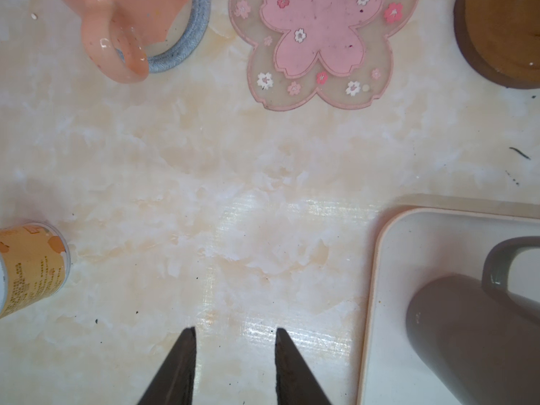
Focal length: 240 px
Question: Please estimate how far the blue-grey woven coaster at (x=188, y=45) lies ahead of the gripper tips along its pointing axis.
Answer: 19.1 centimetres in the pointing direction.

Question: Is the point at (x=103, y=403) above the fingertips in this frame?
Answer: No.

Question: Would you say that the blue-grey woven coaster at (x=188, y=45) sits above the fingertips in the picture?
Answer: Yes.

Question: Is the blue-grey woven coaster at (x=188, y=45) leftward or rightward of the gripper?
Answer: Left.

